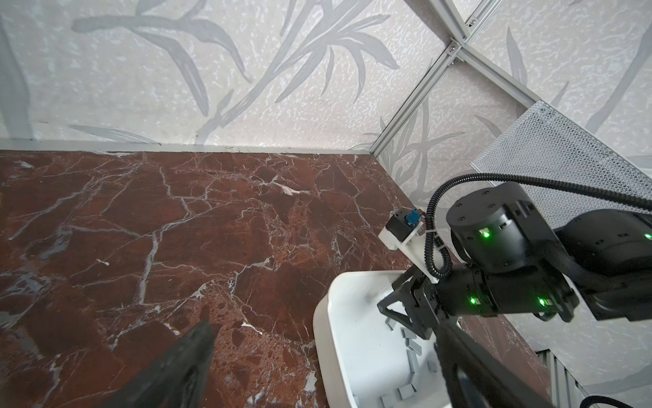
<question>Farther one, point (434, 299) or point (369, 61)? Answer in JSON.</question>
<answer>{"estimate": "point (369, 61)"}</answer>
<question>Between point (448, 20) and point (369, 61), how far is it (cm)? Answer in JSON.</question>
<answer>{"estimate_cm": 20.2}</answer>
<question>From where the camera sits, does point (78, 24) lie nearer than point (143, 389)? Answer in JSON.</question>
<answer>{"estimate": false}</answer>
<question>Depth estimate for point (485, 135), please. Use cm. Answer in JSON.</question>
<answer>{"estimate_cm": 64.5}</answer>
<question>What's the depth of point (311, 196) in this frame (cm)? Answer in JSON.</question>
<answer>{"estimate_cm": 48.3}</answer>
<question>Tell me the distance from the camera to point (448, 20). Use cm. Answer in JSON.</question>
<answer>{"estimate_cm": 52.8}</answer>
<question>How far does point (434, 299) sit from point (311, 196) (cm)? Answer in JSON.</question>
<answer>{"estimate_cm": 28.9}</answer>
<question>How distant is point (143, 389) from point (485, 135) (cm)? Answer in JSON.</question>
<answer>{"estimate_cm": 80.2}</answer>
